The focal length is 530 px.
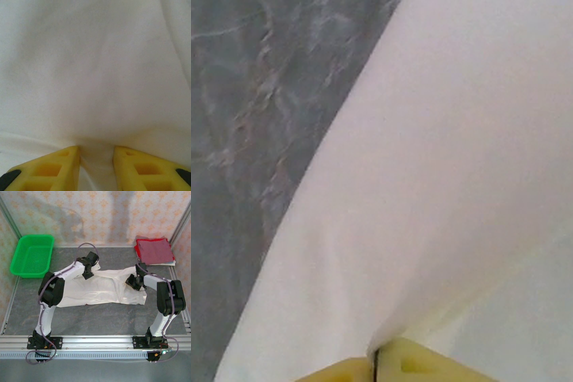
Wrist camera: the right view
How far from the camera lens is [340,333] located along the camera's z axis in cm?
15.0

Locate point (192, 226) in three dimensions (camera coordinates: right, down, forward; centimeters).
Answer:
(-5.8, 1.1, 16.1)

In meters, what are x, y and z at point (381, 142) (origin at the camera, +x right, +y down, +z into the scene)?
(0.000, -0.012, 0.129)

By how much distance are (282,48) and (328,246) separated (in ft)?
0.173

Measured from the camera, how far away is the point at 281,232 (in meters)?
0.147

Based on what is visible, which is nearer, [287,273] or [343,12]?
[343,12]

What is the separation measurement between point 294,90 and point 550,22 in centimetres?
6.2

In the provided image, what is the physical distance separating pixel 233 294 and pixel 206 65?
6.8cm

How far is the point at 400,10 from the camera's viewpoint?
11.7 centimetres

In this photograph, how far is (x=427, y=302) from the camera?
0.459 ft

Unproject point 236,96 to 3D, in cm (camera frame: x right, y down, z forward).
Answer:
(-3.9, -2.5, 14.1)

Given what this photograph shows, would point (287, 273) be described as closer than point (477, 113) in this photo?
No

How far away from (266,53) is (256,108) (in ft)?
0.049

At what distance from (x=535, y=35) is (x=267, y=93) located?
67 mm

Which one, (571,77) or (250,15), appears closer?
(571,77)

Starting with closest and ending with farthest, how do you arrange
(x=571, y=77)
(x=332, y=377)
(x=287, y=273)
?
1. (x=332, y=377)
2. (x=571, y=77)
3. (x=287, y=273)

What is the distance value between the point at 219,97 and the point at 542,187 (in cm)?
8.7

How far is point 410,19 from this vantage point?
0.117 meters

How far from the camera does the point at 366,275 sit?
144 millimetres

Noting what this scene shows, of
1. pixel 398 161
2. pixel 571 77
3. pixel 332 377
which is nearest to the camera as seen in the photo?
pixel 332 377

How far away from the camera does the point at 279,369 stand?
6.38 inches

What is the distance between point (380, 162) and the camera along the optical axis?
0.131m

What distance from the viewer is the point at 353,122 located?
12.9cm
